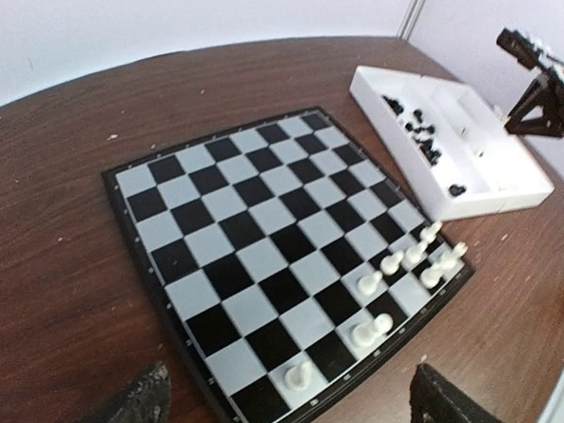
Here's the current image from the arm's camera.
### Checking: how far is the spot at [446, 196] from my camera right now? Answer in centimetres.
Its depth is about 31.4cm.

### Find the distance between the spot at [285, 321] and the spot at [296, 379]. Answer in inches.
Roughly 1.8in.

